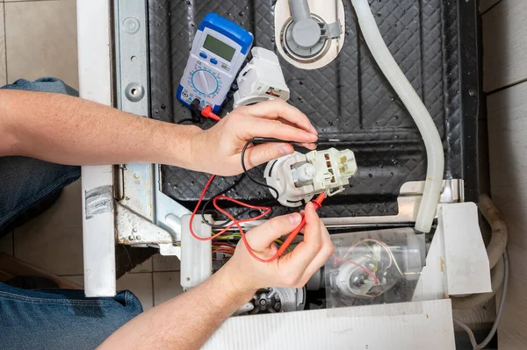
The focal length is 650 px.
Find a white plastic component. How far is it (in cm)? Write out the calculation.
Location: (309, 175)
Edges: (268, 184), (356, 163)
Span in pixels = sqrt((356 - 268)^2 + (184 - 163)^2) = 90 px
Physical span: about 11.5 cm
Depth = focal length * physical span / span in pixels = 650 * 11.5 / 90 = 83.1 cm
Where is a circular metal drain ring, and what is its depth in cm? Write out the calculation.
Location: (299, 50)
Edges: (280, 35), (326, 52)
Span in pixels = sqrt((326 - 280)^2 + (52 - 35)^2) = 49 px
Physical span: about 6.9 cm
Depth = focal length * physical span / span in pixels = 650 * 6.9 / 49 = 91.5 cm
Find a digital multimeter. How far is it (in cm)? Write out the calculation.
Location: (213, 61)
Edges: (189, 106), (230, 21)
Span in pixels = sqrt((230 - 189)^2 + (106 - 21)^2) = 94 px
Physical span: about 13.1 cm
Depth = focal length * physical span / span in pixels = 650 * 13.1 / 94 = 90.6 cm
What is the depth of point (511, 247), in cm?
110.2
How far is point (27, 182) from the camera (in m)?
0.977
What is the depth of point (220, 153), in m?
0.805
